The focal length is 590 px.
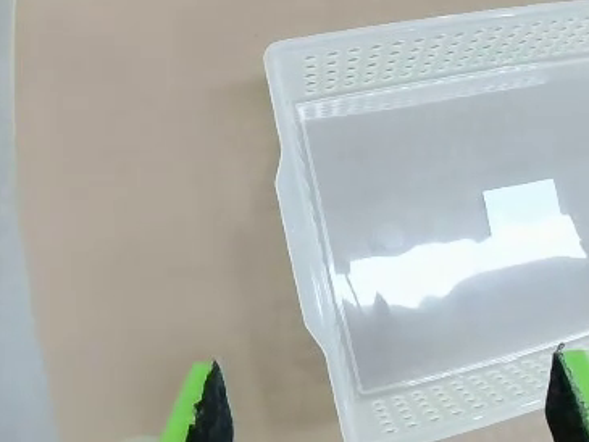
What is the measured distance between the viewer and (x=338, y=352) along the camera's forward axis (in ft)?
0.914

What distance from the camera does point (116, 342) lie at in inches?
13.83

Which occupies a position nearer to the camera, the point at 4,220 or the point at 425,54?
the point at 425,54

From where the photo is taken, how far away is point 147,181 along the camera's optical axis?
0.357 metres

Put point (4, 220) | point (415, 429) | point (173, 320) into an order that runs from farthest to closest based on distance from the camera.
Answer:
point (4, 220) > point (173, 320) > point (415, 429)

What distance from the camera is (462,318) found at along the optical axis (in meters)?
0.345

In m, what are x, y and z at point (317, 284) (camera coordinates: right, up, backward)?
(0.010, -0.031, -0.279)

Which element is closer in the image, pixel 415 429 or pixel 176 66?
pixel 415 429

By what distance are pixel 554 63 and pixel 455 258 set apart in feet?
0.488

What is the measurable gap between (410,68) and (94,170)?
0.206 m

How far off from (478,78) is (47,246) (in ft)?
0.975

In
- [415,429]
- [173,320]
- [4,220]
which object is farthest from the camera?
[4,220]

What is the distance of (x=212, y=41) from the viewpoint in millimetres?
361

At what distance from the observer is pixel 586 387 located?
113 millimetres

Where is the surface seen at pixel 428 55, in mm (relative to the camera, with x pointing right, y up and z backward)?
(75, 94, -318)

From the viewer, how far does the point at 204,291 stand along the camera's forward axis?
1.153 ft

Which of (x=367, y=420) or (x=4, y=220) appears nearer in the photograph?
(x=367, y=420)

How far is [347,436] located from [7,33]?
1.286m

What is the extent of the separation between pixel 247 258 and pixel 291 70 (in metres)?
0.117

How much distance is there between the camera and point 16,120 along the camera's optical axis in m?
0.364

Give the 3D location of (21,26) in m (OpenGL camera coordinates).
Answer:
(-0.196, 0.132, -0.367)

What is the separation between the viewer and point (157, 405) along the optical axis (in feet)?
1.141

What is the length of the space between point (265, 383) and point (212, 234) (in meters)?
0.095
